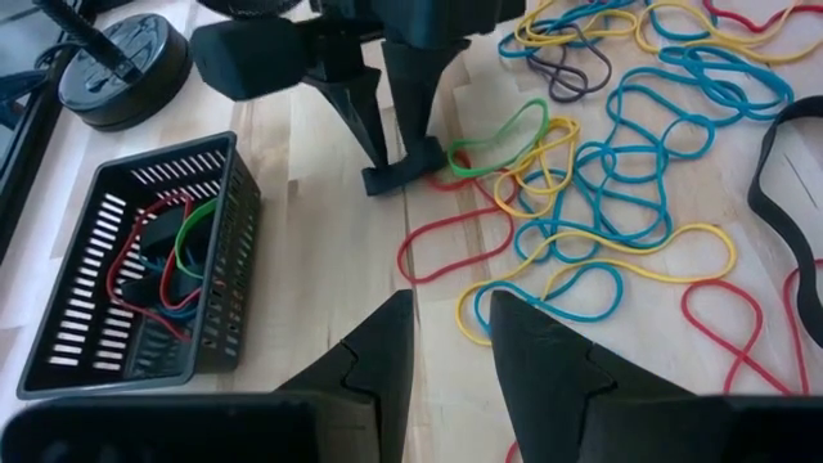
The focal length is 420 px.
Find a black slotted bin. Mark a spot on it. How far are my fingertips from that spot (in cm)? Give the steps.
Where the fingertips would meet: pixel (453, 308), depth ≈ 11.0 cm
Black slotted bin: pixel (104, 349), depth ≈ 26.1 cm
Forward = object depth − fingertip depth = 26.1 − 11.0 = 15.1 cm
Right of the fingertips ≈ -20.7 cm
Down from the fingertips ≈ 5.3 cm
Straight-line distance = √(forward² + right² + down²) = √(15.1² + (-20.7)² + 5.3²) = 26.2 cm
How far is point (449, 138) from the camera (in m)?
0.28
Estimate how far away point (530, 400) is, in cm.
7.8
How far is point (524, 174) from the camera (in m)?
0.26
